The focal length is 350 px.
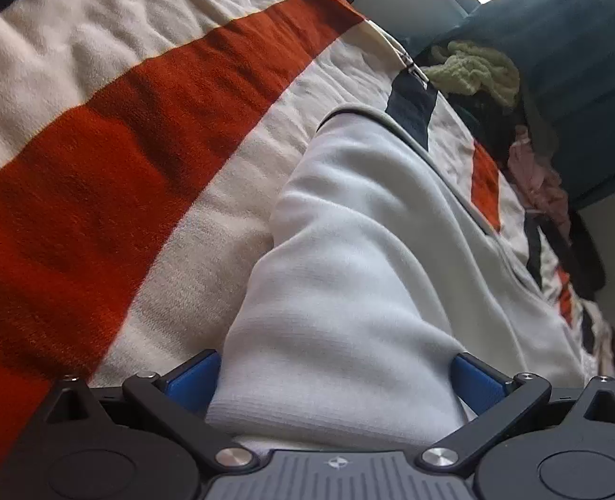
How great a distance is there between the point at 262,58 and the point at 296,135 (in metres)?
0.103

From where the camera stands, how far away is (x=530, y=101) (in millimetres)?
1305

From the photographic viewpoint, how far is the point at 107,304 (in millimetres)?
136

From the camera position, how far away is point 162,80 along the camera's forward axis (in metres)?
0.204

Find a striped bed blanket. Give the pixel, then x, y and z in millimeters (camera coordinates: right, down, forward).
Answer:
(99,130), at (-115, -66, 161)

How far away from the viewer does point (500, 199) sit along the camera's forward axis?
0.617 m

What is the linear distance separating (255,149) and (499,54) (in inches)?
60.78

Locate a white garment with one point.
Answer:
(373, 244)

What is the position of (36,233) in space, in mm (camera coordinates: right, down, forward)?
(-121, -10, 122)

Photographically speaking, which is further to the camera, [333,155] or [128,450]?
[333,155]

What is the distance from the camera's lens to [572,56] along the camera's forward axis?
1.157m

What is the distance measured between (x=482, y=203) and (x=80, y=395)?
61.2cm

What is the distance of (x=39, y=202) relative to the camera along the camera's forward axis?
127 mm

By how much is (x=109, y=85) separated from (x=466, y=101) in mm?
1316

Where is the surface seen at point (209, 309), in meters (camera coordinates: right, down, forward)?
(-0.049, 0.029, 0.166)

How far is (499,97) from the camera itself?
1.207 meters

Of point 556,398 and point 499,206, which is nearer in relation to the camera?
point 556,398

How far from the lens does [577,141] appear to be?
1463 mm

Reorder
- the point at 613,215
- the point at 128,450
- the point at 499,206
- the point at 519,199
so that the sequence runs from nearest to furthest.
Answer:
the point at 128,450 < the point at 499,206 < the point at 519,199 < the point at 613,215
